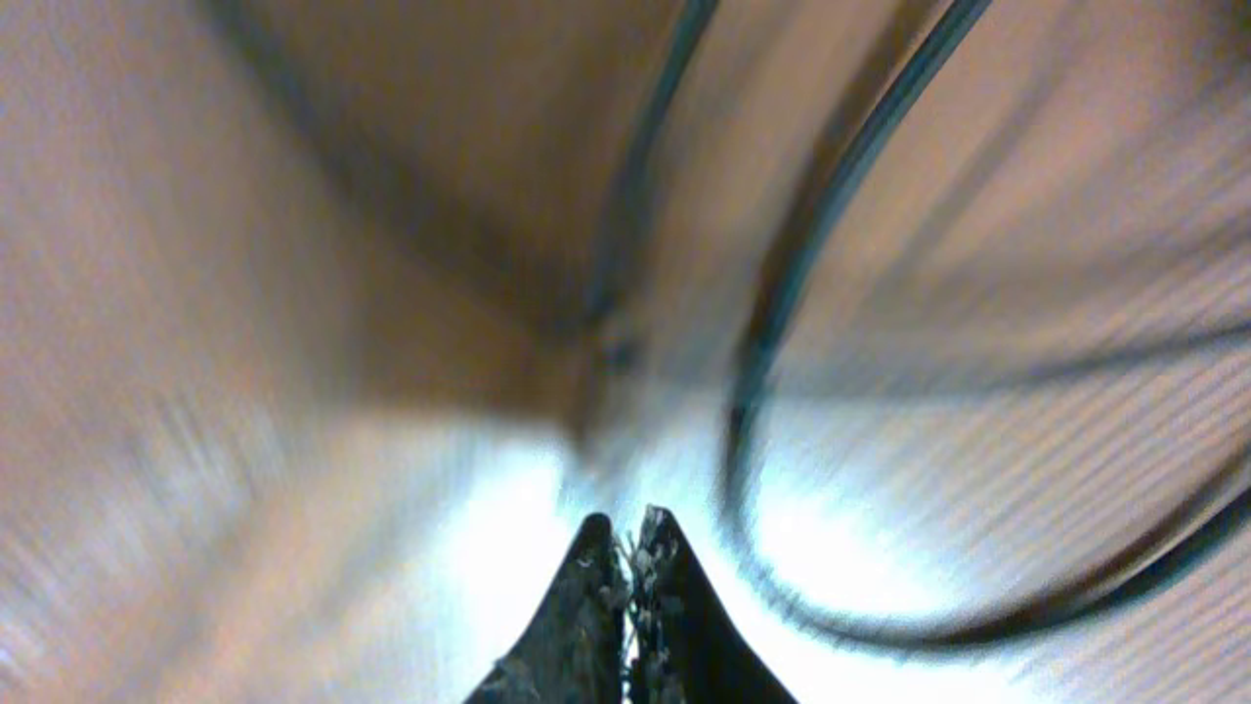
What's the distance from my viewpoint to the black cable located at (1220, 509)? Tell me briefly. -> About 126 mm.
